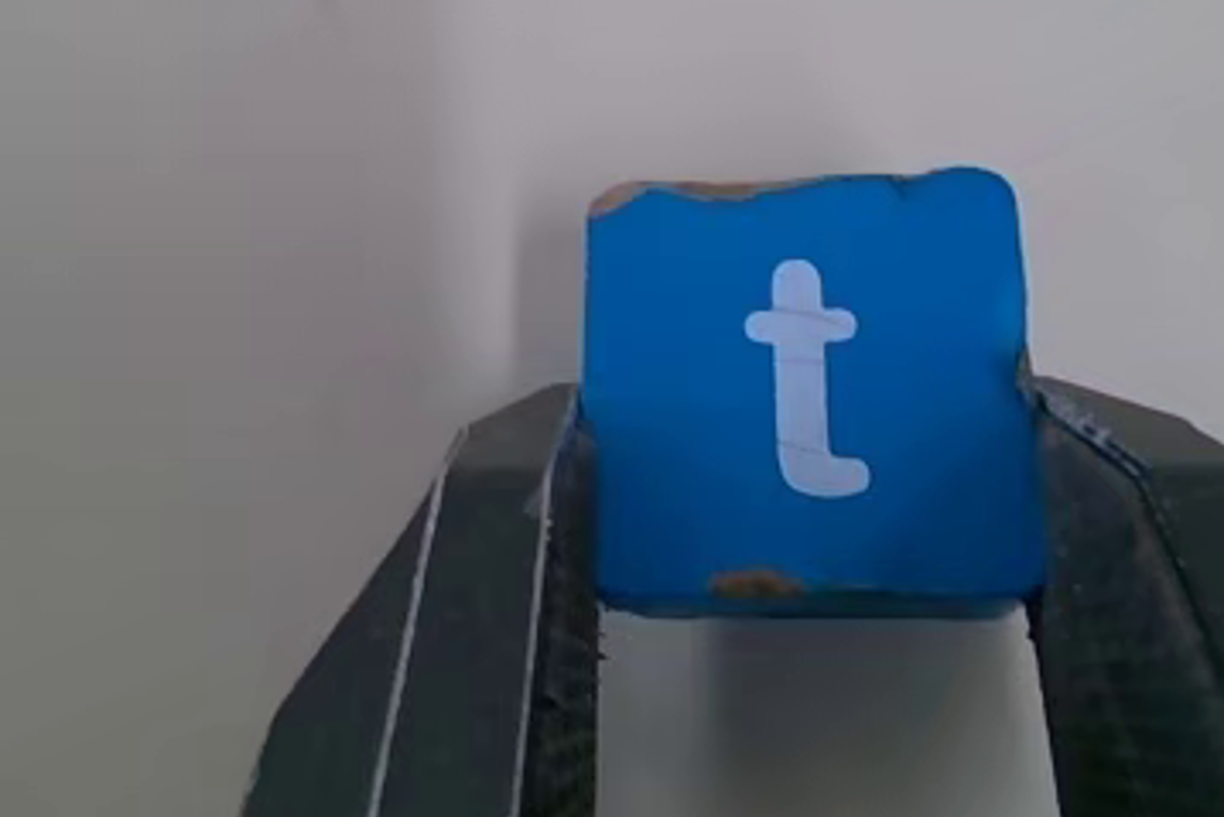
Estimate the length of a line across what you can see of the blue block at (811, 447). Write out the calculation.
True size ≈ 3.3 cm
Endpoints: (797, 184), (821, 611)
Apparent size = √((821 − 797)² + (611 − 184)²) = 428 px
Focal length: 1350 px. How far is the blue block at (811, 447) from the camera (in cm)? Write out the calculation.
Distance from the camera = focal length × true size ÷ apparent size = 1350 × 3.3 ÷ 428 = 10.4 cm
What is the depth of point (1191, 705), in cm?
6.6
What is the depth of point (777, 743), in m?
0.100
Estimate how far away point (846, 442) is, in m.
0.096
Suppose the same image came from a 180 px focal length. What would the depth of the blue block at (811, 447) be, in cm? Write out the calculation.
Distance from the camera = focal length × true size ÷ apparent size = 180 × 3.3 ÷ 428 = 1.4 cm
